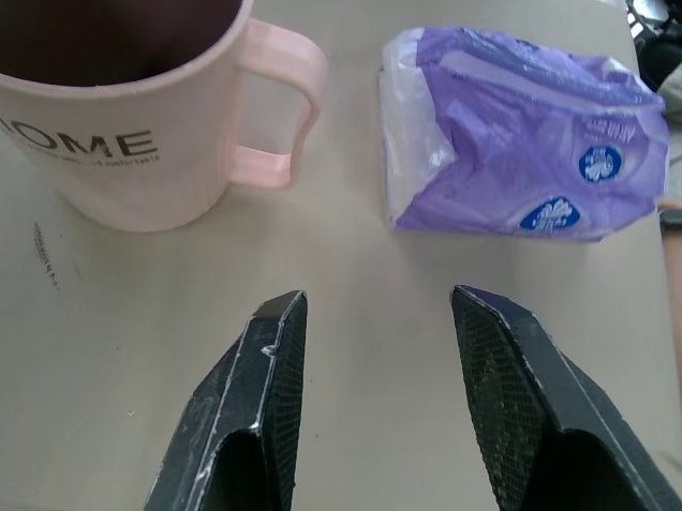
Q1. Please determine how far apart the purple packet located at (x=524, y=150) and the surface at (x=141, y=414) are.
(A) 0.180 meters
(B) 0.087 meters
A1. A

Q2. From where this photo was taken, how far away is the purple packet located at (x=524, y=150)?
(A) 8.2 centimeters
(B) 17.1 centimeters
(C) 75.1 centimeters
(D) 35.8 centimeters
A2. B

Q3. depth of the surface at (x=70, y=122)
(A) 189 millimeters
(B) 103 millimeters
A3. B

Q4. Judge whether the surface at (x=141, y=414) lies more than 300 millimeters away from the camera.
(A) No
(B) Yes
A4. A

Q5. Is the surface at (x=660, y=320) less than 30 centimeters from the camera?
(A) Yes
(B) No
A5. A

